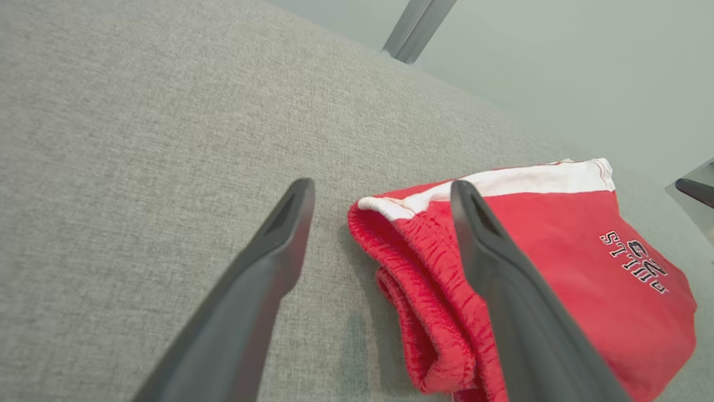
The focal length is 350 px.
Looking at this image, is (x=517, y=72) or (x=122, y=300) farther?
(x=517, y=72)

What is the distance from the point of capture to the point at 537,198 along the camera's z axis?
0.270 m

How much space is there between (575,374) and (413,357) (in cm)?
9.2

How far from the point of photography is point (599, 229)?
287mm

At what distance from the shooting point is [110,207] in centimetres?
14.3

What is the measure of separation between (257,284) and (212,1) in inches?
11.03

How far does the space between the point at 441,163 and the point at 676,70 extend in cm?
82.8

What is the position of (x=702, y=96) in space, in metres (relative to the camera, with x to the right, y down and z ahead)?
(0.846, -0.252, 0.757)

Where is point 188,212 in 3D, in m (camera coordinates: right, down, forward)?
(-0.075, 0.005, 0.156)

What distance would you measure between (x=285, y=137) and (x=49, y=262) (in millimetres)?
122

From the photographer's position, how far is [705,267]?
42.2 cm

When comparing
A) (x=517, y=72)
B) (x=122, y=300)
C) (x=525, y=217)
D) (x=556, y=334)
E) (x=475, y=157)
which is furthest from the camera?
(x=517, y=72)

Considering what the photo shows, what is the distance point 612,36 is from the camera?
639 mm

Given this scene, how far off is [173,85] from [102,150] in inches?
2.28

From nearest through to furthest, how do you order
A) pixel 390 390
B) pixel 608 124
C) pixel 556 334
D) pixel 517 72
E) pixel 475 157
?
1. pixel 556 334
2. pixel 390 390
3. pixel 475 157
4. pixel 517 72
5. pixel 608 124

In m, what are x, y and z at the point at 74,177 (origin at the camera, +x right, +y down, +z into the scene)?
(-0.117, -0.010, 0.144)

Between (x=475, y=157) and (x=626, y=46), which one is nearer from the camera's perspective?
(x=475, y=157)

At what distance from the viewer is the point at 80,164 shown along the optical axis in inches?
5.79

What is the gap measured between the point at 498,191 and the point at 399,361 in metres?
0.150

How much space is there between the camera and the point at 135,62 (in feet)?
0.624

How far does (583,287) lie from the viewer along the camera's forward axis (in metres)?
0.224

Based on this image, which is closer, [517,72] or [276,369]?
[276,369]

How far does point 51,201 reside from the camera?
135 millimetres
